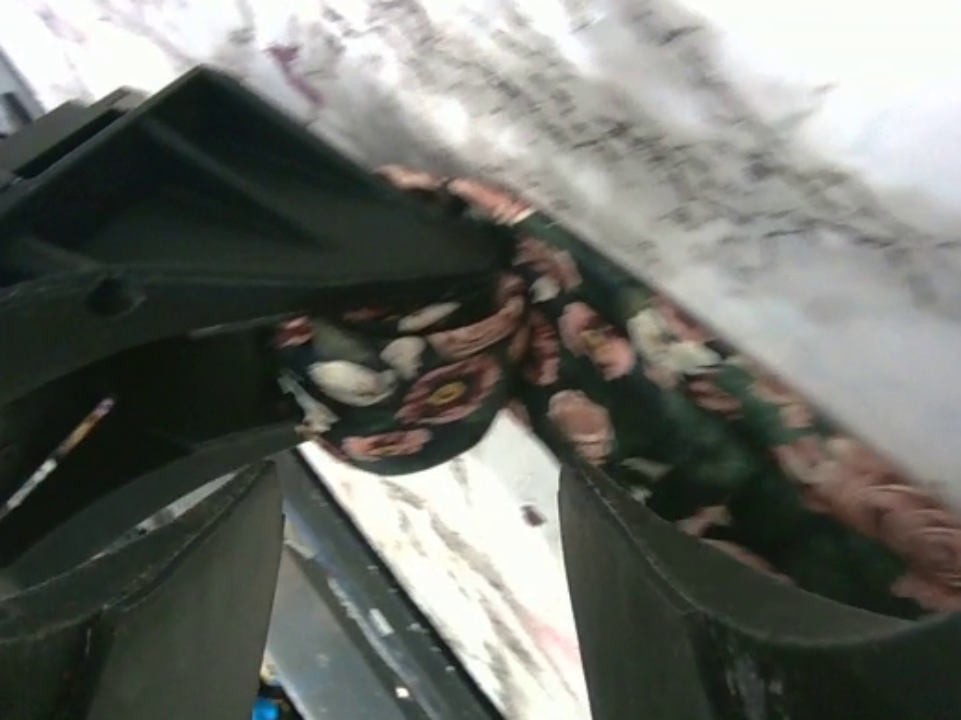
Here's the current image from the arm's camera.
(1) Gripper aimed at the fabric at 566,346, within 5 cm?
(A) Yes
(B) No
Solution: (A) Yes
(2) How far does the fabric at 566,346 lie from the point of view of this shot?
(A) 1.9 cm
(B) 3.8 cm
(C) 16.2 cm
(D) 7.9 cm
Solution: (C) 16.2 cm
